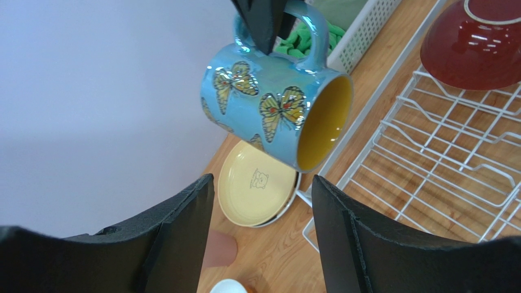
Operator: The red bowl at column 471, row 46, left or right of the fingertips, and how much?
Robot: Right 21.1 cm.
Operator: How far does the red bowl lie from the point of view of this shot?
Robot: 26.8 cm.
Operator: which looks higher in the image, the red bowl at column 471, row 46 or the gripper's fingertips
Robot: The red bowl at column 471, row 46.
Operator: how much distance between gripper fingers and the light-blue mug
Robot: 6.8 cm.
